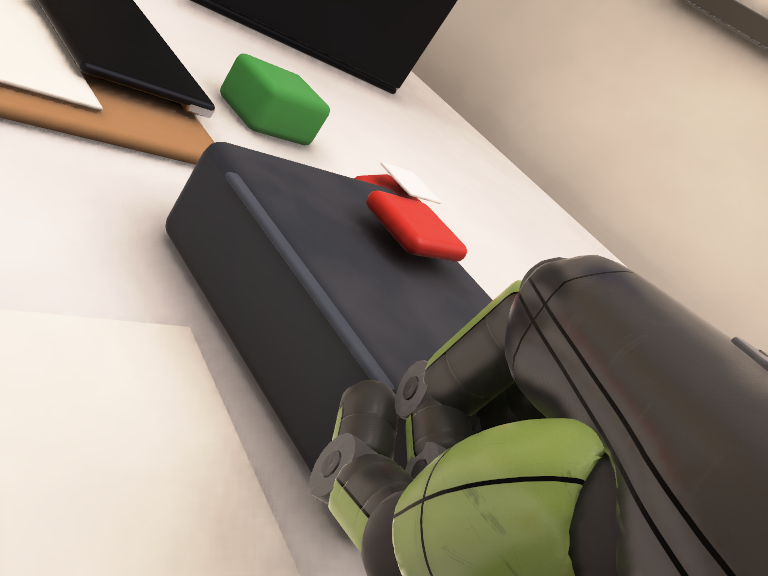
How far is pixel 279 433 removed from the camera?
0.23 metres

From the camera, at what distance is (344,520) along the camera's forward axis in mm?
141

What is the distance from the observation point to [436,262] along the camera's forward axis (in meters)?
0.30

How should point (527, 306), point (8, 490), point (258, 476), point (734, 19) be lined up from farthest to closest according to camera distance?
point (734, 19)
point (258, 476)
point (8, 490)
point (527, 306)

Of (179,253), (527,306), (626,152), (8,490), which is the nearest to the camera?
(527,306)

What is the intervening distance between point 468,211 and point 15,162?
421mm

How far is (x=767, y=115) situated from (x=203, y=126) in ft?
2.53

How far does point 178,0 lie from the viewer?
23.30 inches

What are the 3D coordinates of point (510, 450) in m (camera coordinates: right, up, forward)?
(0.019, -0.025, 0.101)

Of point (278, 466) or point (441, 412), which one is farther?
point (278, 466)

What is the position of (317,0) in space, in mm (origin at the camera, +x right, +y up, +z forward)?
(-69, 299, 687)

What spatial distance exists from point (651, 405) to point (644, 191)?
0.94 metres

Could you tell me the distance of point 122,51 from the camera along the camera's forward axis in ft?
1.18

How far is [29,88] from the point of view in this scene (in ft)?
0.94

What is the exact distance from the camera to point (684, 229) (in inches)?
35.94

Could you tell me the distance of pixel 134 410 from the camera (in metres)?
0.19

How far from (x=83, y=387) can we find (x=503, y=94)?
1.02 m

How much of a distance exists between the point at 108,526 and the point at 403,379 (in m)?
0.08

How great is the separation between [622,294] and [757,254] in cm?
86.0

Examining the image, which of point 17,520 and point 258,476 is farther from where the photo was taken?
point 258,476

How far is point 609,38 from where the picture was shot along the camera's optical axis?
1.00m

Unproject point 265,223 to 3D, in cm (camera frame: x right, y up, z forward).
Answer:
(-4.2, 2.3, 23.3)

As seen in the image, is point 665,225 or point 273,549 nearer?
point 273,549
